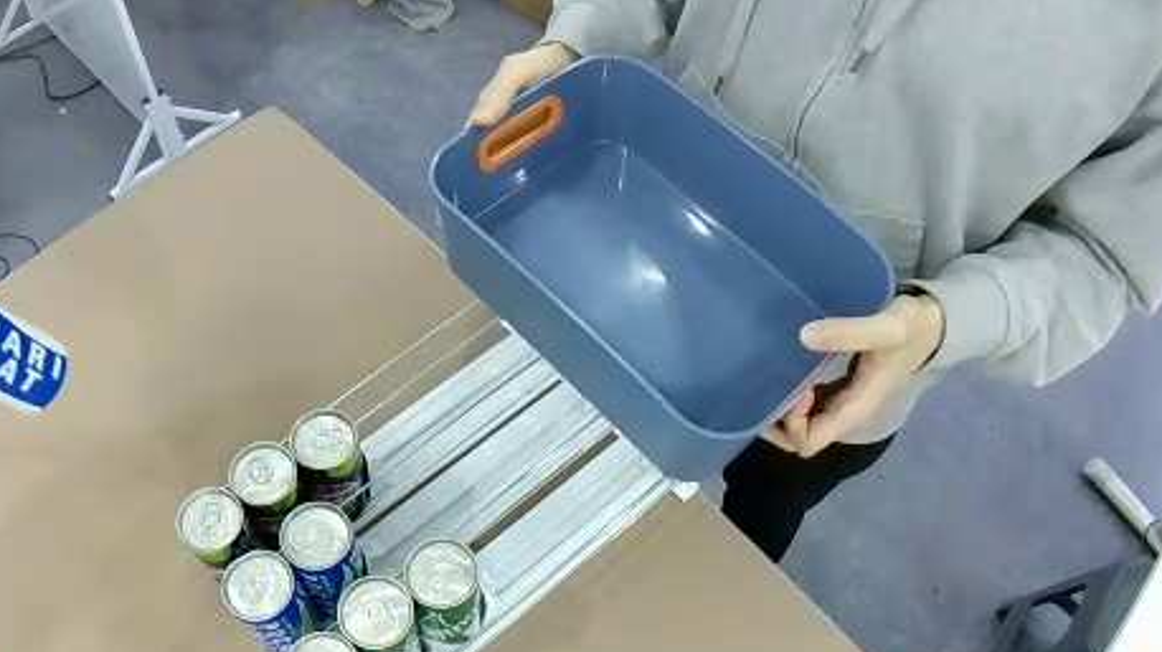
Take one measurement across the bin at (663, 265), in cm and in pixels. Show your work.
True span ~ 27.9 cm
Edge pixels: (510, 109), (802, 388)
Span in pixels = sqrt((802 - 510)**2 + (388 - 109)**2) = 404 px
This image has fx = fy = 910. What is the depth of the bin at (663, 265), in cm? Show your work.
Distance from the camera = focal length * true span / span in pixels = 910 * 27.9 / 404 = 62.8 cm
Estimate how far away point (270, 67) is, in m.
2.29
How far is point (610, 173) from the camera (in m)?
0.68
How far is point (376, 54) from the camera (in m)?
2.29
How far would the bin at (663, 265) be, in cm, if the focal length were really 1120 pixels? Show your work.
Distance from the camera = focal length * true span / span in pixels = 1120 * 27.9 / 404 = 77.3 cm
